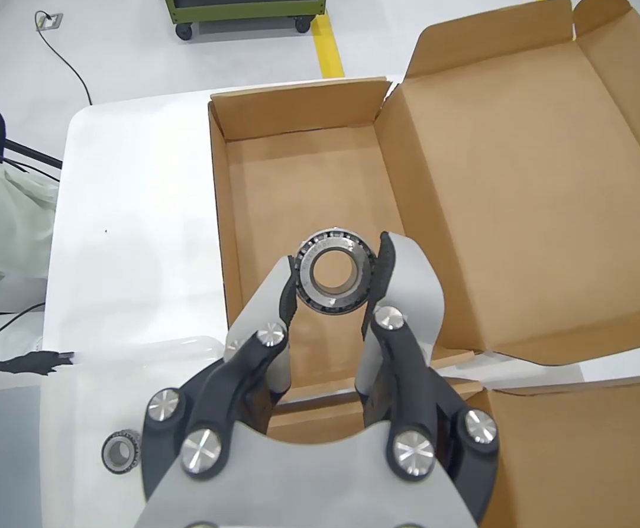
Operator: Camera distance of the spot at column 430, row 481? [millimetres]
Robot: Estimated at 55 mm.
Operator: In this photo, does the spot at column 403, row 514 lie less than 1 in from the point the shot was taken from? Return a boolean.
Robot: False
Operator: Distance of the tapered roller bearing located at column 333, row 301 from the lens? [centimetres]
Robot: Approximately 13.1 cm.
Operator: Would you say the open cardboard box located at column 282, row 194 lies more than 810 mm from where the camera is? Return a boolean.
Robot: False
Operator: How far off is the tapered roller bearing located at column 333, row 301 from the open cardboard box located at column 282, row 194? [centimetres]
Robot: That's roughly 24.2 cm.
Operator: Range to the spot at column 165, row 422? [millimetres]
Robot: 69 mm.
